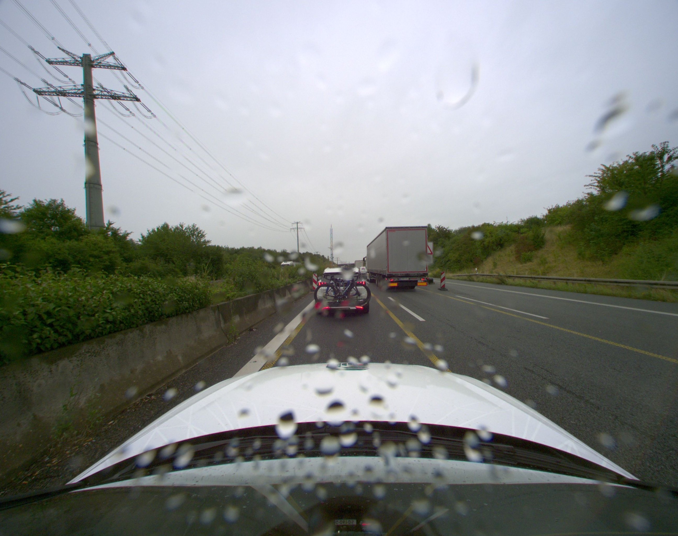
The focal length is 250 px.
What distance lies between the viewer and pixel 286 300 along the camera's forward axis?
10.8m

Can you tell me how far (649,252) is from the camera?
14.4 m

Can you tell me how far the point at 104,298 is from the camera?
2848mm

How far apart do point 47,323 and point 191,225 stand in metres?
42.9

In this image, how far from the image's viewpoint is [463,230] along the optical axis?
50571 millimetres

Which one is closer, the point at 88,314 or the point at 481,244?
the point at 88,314

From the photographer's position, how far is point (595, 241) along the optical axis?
18.9 meters

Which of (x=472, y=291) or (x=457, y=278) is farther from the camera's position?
(x=457, y=278)

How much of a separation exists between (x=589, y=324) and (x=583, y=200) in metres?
22.9

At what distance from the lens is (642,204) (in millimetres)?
18036

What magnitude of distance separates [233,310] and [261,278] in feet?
8.82

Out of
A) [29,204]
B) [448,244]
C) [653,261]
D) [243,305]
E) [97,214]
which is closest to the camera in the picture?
[243,305]

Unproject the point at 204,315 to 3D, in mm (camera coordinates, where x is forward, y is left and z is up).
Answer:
(4815, 2643, -924)

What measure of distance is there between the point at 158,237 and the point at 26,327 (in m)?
48.3

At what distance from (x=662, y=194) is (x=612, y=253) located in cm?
443

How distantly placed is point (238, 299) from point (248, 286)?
6.22 ft

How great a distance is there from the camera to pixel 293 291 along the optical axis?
40.9 ft

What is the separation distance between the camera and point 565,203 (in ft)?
101

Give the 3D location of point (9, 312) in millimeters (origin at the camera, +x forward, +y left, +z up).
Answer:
(2054, 2704, -368)

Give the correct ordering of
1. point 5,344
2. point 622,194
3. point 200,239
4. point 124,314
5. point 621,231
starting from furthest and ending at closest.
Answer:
point 200,239 → point 622,194 → point 621,231 → point 124,314 → point 5,344

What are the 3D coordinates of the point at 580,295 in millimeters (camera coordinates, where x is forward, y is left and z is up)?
(12178, -11352, -1375)

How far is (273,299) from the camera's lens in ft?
30.0

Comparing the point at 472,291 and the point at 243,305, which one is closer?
the point at 243,305
